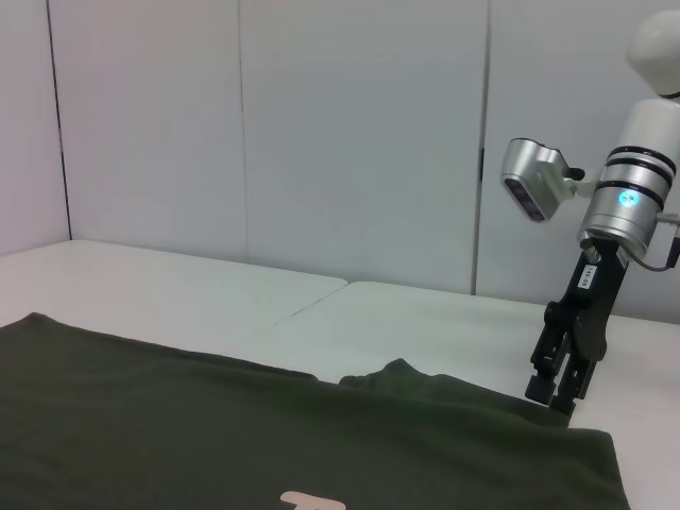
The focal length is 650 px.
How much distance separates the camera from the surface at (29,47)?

108.6 cm

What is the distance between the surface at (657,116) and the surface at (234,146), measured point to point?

63.9 cm

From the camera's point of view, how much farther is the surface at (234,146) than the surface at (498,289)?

14.0 cm

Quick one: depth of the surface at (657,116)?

56.9 cm

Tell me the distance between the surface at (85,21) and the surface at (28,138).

21.9 cm

